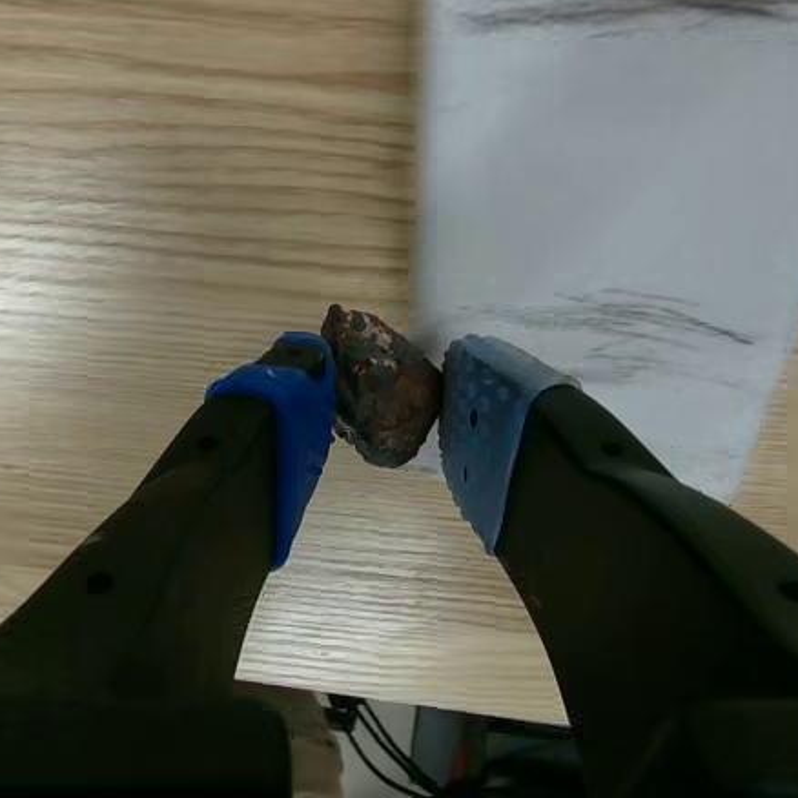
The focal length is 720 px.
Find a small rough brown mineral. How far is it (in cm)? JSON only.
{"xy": [379, 385], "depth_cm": 13.1}
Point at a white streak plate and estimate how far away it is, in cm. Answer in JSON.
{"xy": [685, 163], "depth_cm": 10.0}
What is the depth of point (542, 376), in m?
0.112
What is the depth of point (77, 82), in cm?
12.0
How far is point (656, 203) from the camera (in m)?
0.104
